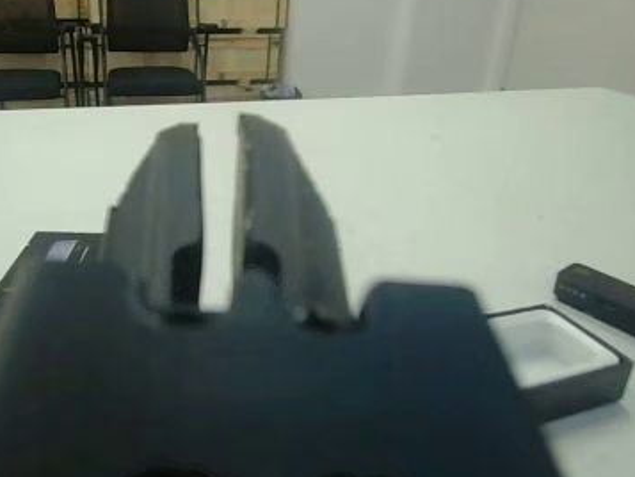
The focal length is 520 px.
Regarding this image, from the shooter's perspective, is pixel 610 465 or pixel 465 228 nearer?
pixel 610 465

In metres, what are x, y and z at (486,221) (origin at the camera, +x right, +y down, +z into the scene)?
(0.127, -0.015, 0.436)

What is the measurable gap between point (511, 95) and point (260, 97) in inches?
80.62

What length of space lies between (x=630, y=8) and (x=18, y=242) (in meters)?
2.638

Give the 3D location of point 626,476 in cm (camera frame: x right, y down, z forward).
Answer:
(11.4, 8.8, 23.3)

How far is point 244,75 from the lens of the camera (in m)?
2.717

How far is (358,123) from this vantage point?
2.205ft

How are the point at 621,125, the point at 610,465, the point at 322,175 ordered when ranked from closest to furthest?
the point at 610,465 < the point at 322,175 < the point at 621,125

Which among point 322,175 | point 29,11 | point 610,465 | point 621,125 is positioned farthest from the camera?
point 29,11

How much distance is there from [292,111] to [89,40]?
2.033m

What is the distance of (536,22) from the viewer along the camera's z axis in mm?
2703

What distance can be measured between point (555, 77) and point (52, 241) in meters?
2.806

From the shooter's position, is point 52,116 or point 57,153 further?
point 52,116

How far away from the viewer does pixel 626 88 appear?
2.392 metres

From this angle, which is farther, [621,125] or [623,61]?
[623,61]

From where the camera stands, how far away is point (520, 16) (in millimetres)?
2776

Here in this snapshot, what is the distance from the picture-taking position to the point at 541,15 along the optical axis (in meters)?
2.675

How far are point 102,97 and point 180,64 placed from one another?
0.441m

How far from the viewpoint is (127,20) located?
88.92 inches

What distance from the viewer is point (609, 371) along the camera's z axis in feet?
0.860

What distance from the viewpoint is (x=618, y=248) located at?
419mm

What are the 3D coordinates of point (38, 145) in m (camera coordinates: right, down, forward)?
(-0.289, -0.095, 0.501)

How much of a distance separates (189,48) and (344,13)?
31.92 inches
